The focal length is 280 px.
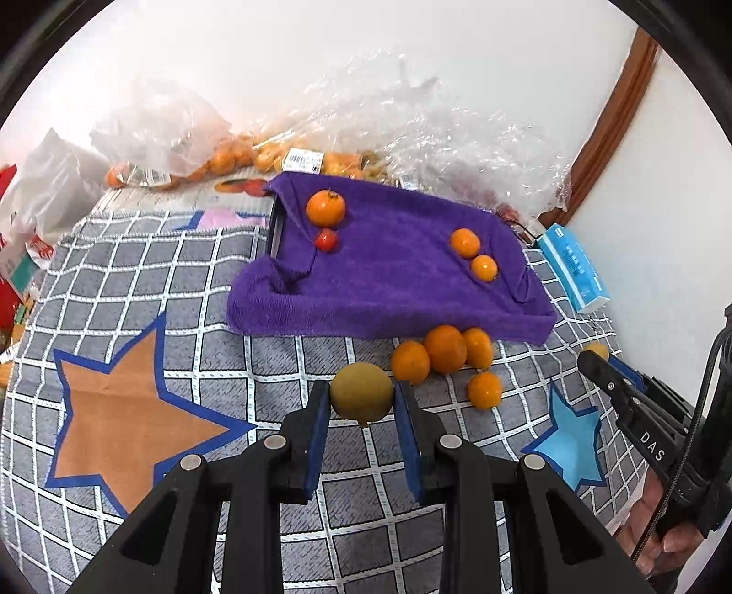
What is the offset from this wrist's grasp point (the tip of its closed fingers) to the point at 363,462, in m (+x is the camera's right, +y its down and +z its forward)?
(0.002, 0.066, 0.047)

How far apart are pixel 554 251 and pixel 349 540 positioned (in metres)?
0.504

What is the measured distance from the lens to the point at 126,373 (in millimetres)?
156

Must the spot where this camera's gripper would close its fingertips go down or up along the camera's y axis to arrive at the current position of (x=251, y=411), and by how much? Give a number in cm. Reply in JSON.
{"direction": "down", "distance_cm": 3.0}

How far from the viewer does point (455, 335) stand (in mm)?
230

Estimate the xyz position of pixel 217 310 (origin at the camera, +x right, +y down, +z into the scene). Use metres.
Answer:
(-0.116, -0.005, 0.208)

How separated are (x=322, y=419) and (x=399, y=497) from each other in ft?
0.388

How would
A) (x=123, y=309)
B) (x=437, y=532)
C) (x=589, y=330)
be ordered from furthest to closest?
(x=589, y=330) → (x=123, y=309) → (x=437, y=532)

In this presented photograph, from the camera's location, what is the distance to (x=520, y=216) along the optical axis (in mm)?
457

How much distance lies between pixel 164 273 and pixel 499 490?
0.290 metres

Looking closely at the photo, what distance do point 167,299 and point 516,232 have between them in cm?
51.8

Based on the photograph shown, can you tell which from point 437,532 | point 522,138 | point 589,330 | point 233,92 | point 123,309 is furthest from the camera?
point 589,330

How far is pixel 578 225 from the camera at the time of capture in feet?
1.785

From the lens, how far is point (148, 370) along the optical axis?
6.46 inches

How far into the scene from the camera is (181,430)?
0.153 metres

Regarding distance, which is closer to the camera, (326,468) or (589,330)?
(326,468)

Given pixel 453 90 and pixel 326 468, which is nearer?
pixel 326 468

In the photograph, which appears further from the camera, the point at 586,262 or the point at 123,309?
the point at 586,262

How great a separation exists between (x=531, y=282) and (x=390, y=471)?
29.0cm

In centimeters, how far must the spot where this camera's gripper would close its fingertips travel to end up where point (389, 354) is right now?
11.2

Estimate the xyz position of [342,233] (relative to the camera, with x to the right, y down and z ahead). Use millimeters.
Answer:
(-20, -95, 309)

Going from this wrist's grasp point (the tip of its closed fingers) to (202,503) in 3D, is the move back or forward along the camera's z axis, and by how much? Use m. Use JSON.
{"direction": "back", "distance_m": 0.079}

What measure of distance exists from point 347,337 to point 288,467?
0.556ft

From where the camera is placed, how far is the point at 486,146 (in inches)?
12.88

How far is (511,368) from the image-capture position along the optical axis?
269 mm

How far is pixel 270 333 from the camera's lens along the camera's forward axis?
215 mm

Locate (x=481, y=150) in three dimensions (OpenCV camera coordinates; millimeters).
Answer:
(178, -246, 333)
